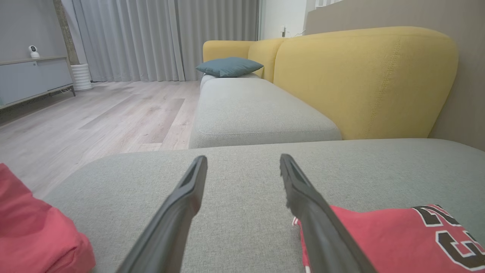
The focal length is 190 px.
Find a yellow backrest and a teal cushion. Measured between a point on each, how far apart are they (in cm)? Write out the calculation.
Yellow backrest: pixel (371, 75), depth: about 59.9 cm
Teal cushion: pixel (233, 66), depth: about 163.6 cm
Difference in the image plane: about 68.6 cm
Depth difference = 163.6 - 59.9 = 103.7 cm
Distance = sqrt(difference in the image plane^2 + depth difference^2) = sqrt(68.6^2 + 103.7^2) = 124.3 cm
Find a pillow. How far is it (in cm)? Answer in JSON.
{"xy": [44, 247], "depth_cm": 15.4}
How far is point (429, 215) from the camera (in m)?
0.203
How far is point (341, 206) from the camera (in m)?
0.273
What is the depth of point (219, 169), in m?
0.360
